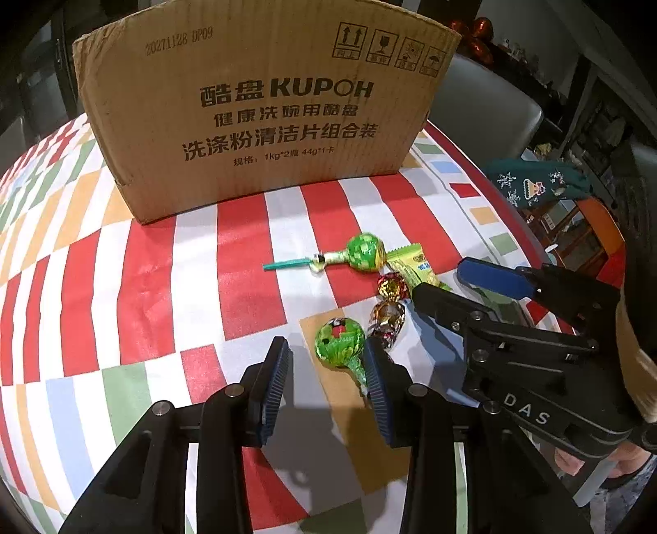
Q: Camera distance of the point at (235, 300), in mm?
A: Somewhere near 142 millimeters.
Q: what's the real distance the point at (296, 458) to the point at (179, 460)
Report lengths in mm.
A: Somewhere around 73 millimeters.
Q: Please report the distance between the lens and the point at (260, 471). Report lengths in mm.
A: It's about 100 millimeters away.
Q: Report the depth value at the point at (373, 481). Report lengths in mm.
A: Around 105 millimeters.
